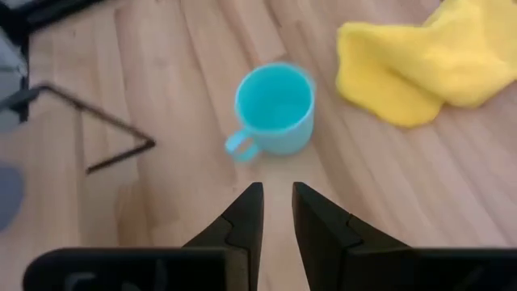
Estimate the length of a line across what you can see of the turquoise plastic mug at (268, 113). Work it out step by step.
Physical size ≈ 8.8 cm
Opposite edges: (235, 106), (312, 123)
Apparent size = √((312 − 235)² + (123 − 106)²) = 79 px
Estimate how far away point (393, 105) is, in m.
0.337
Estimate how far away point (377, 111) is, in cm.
34.0
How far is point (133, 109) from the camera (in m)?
0.436
